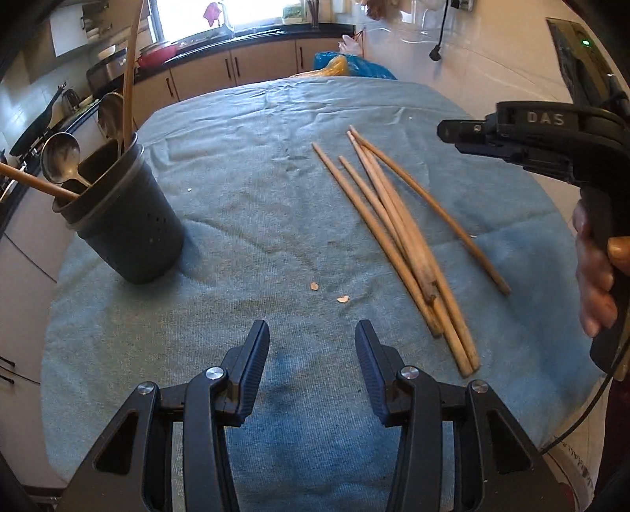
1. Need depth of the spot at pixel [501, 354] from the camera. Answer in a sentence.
The estimated depth of the spot at pixel [501, 354] from the camera is 5.2 inches.
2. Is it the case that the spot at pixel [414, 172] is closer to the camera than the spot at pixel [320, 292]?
No
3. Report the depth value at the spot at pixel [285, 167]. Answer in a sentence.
The spot at pixel [285, 167] appears at a camera distance of 9.4 inches.
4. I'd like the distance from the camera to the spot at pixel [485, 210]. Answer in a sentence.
The distance between the lens and the spot at pixel [485, 210] is 8.2 inches.
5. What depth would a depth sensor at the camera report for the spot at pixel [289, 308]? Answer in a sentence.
The camera depth at the spot at pixel [289, 308] is 6.2 inches.
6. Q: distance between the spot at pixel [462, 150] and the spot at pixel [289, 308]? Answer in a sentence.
The 3D distance between the spot at pixel [462, 150] and the spot at pixel [289, 308] comes to 7.2 inches.
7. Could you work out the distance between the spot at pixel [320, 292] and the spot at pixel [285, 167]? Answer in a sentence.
The estimated distance from the spot at pixel [285, 167] to the spot at pixel [320, 292] is 5.8 inches.
